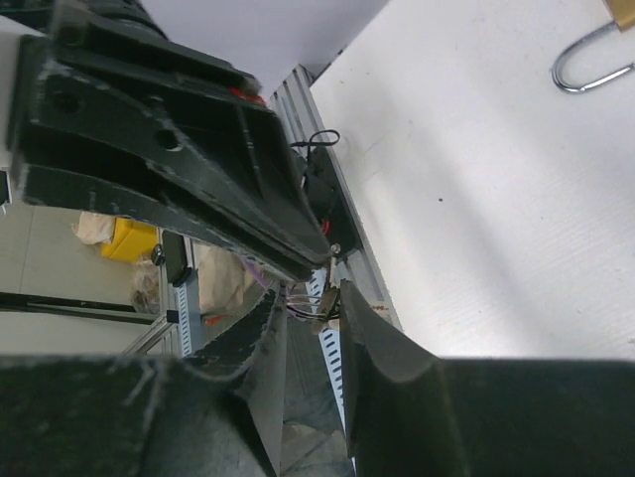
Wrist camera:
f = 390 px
Question: Is the surface at (19, 259) nearer than 100 cm to the camera or not? True or false?
Answer: False

Question: From the camera, how far is the surface at (614, 45)? [cm] Answer in a sentence.
Answer: From the viewpoint of this photo, the surface at (614, 45) is 36.0 cm away.

Question: Estimate the true distance between the surface at (19, 259) and the surface at (215, 258). [cm] Answer in a sentence.
Answer: The distance separating the surface at (19, 259) and the surface at (215, 258) is roughly 189.8 cm.

Question: Need depth of the surface at (229, 226) from the camera. [cm] Answer in a sentence.
Answer: From the lens, the surface at (229, 226) is about 16.8 cm away.

Question: Measure the surface at (614, 45) to the surface at (76, 105), straight line. [cm] Answer in a sentence.
Answer: The real-world distance between the surface at (614, 45) and the surface at (76, 105) is approximately 44.9 cm.

Question: Which one is more distant from the lens: the surface at (288, 397) or the surface at (215, 258)? Answer in a sentence.
Answer: Of the surface at (288, 397) and the surface at (215, 258), the more distant from the viewpoint is the surface at (215, 258).

